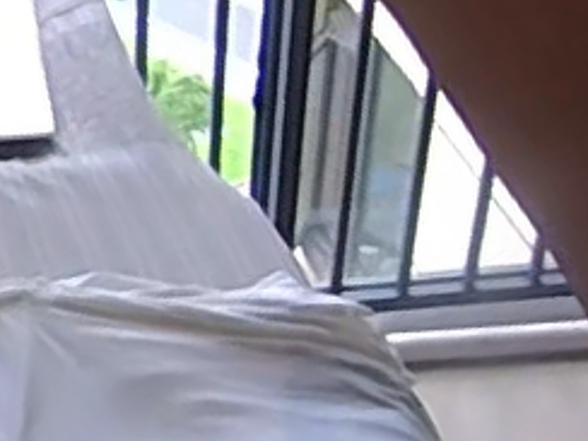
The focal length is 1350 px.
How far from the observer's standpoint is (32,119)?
126.3 centimetres

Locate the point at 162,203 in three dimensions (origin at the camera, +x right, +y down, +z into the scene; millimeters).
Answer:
(-110, -14, 1124)

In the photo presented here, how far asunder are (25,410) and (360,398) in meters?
0.23

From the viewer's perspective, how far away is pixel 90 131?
4.061 feet

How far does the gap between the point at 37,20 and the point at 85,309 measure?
64.5 centimetres

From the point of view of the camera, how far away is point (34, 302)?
90.5 cm

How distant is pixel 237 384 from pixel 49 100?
517mm

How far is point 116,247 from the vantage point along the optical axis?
1077mm

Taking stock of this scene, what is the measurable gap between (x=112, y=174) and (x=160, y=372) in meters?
0.34

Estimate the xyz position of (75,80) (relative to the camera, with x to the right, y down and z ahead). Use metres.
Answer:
(-0.216, -0.139, 1.324)

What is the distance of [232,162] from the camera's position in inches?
96.01

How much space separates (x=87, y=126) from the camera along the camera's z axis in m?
1.24

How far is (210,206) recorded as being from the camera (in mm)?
1122

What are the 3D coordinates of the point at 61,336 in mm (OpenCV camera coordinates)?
(-153, 76, 878)

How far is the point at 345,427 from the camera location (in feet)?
2.88

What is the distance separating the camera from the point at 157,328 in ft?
2.94
